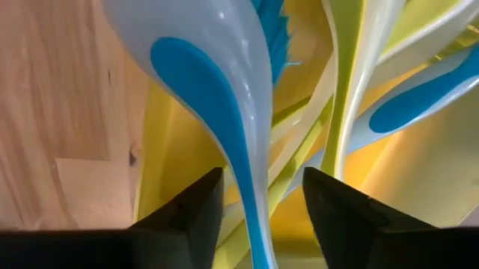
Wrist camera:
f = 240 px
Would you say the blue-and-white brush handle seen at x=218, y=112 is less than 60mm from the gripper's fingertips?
Yes

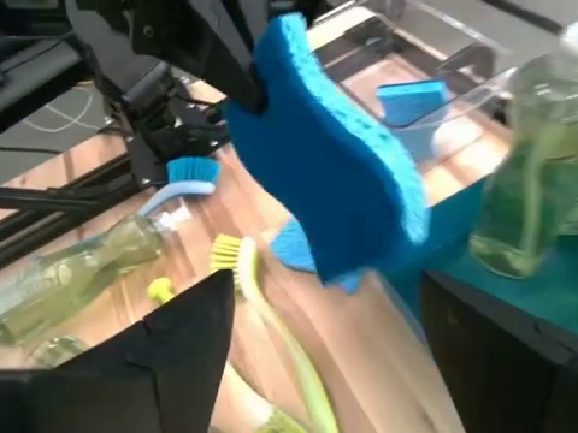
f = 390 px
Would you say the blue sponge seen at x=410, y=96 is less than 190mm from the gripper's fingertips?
No

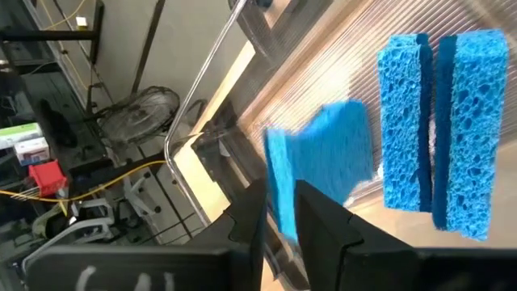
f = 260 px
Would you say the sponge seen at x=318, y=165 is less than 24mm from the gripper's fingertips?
No

